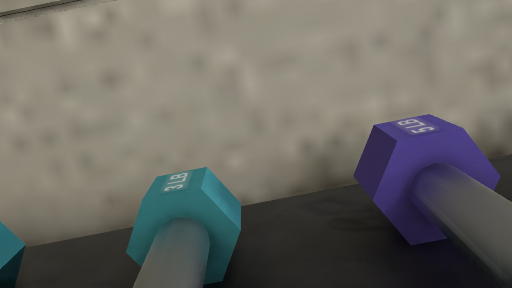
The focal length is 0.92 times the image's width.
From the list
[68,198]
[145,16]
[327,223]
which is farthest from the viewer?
[68,198]

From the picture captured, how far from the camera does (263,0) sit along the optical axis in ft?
1.152

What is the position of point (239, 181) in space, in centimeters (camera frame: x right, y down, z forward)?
(-1.3, 3.0, 37.8)

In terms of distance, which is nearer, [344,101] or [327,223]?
[327,223]

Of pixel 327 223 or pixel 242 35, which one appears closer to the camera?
pixel 327 223

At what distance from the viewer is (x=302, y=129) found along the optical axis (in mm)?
370

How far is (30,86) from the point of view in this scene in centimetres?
36.0

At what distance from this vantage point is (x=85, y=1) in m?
0.349

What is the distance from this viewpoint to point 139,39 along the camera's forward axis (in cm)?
35.5

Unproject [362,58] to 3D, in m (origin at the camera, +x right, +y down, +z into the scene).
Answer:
(0.082, -0.066, 0.361)

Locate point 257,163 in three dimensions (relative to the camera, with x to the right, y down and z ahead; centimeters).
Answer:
(0.1, 1.6, 37.5)

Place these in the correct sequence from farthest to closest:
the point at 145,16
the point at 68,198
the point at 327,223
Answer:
the point at 68,198 → the point at 145,16 → the point at 327,223

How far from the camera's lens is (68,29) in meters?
0.352

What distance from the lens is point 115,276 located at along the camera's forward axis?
278 mm

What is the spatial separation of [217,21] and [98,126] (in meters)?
0.123

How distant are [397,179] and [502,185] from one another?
0.104 meters

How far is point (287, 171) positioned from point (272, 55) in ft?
0.302

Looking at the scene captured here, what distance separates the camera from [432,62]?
1.189ft

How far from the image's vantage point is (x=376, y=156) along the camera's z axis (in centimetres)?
25.5

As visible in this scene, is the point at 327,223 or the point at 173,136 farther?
the point at 173,136

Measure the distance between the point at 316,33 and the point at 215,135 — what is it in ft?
0.362

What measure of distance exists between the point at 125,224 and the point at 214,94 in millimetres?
129

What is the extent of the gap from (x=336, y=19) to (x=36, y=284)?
0.274 metres
